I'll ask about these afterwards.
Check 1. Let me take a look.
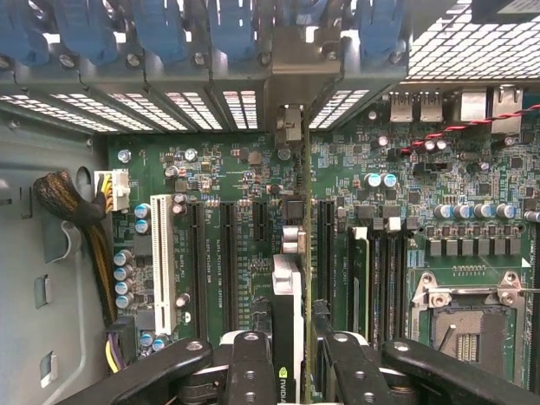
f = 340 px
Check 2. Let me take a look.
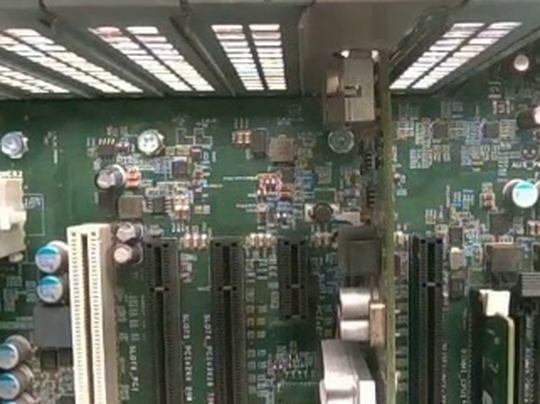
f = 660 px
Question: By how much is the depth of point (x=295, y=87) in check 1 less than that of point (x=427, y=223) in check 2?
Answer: 87 millimeters

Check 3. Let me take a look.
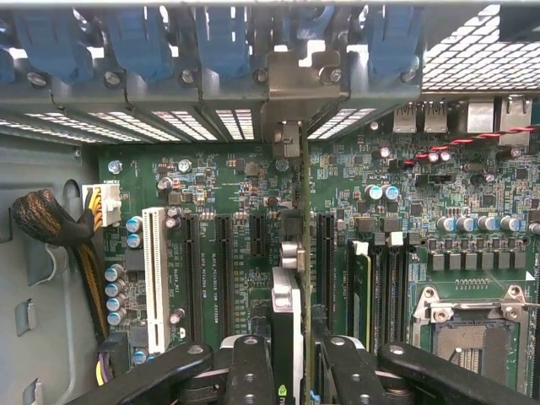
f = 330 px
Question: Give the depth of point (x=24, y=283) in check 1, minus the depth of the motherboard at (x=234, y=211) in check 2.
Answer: -60 millimeters

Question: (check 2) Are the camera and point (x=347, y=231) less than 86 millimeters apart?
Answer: no

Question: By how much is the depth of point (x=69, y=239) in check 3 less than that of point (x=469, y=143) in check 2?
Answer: 61 millimeters

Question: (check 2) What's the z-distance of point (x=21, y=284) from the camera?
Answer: 211 millimeters

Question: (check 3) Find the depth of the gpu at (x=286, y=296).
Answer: 142 millimeters

